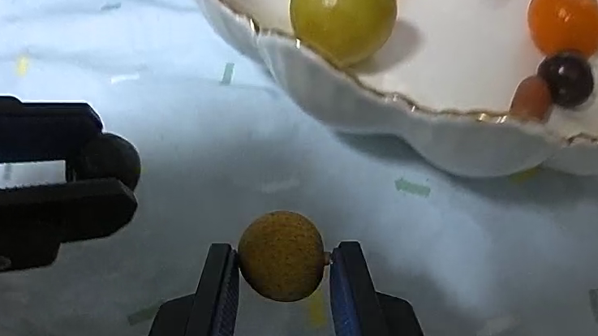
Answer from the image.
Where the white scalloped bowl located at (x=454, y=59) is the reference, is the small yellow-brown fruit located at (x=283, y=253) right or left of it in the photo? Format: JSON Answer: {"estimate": "left"}
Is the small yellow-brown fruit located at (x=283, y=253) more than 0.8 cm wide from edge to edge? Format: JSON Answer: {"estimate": true}
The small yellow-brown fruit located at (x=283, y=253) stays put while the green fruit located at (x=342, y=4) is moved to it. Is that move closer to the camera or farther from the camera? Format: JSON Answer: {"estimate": "closer"}
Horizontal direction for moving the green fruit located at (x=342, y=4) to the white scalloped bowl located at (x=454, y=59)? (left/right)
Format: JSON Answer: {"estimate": "right"}
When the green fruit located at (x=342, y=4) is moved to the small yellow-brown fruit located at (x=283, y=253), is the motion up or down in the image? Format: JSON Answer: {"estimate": "down"}
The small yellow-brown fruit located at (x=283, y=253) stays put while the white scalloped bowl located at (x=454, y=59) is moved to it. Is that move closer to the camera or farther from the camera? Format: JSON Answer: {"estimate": "closer"}
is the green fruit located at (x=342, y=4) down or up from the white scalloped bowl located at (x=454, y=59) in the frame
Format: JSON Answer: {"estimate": "up"}
